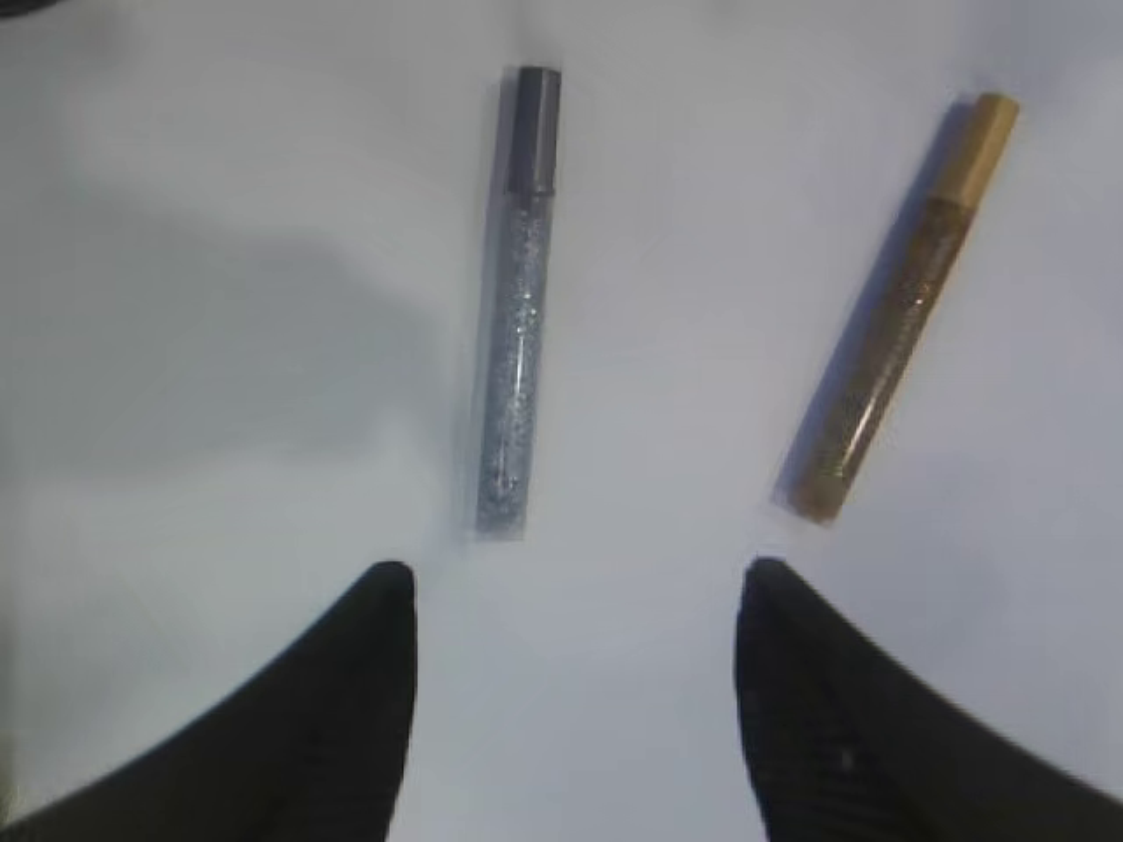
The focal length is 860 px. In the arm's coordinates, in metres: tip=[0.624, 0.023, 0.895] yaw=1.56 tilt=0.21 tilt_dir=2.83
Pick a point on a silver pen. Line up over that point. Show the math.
Silver pen: pixel (520, 299)
Going straight down, the gripper lands at: (545, 429)
Error right in the picture ~ -0.006 m
Error up in the picture ~ 0.037 m
Picture right, in the arm's axes = (cos(yaw), sin(yaw)) = (cos(1.56), sin(1.56)) = (0.011, 1.000)
Picture up, in the arm's axes = (-sin(yaw), cos(yaw)) = (-1.000, 0.011)
Move = error right * picture right + error up * picture up = -0.006 * (0.011, 1.000) + 0.037 * (-1.000, 0.011) = (-0.037, -0.006) m
Target = tip + move = (0.624, 0.023) + (-0.037, -0.006) = (0.587, 0.017) m
Length of the move = sqrt((-0.037)**2 + (-0.006)**2) = 0.037 m
Lined up to begin with (within 0.02 m)? 0.037 >= 0.02, so no
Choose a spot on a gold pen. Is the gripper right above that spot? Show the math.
Gold pen: pixel (901, 307)
Going straight down, the gripper lands at: (545, 429)
Error right in the picture ~ 0.099 m
Error up in the picture ~ 0.034 m
Picture right, in the arm's axes = (cos(yaw), sin(yaw)) = (cos(1.56), sin(1.56)) = (0.011, 1.000)
Picture up, in the arm's axes = (-sin(yaw), cos(yaw)) = (-1.000, 0.011)
Move = error right * picture right + error up * picture up = 0.099 * (0.011, 1.000) + 0.034 * (-1.000, 0.011) = (-0.033, 0.099) m
Target = tip + move = (0.624, 0.023) + (-0.033, 0.099) = (0.591, 0.122) m
Length of the move = sqrt((-0.033)**2 + 0.099**2) = 0.104 m
Lined up (within 0.02 m)? 0.104 >= 0.02, so no
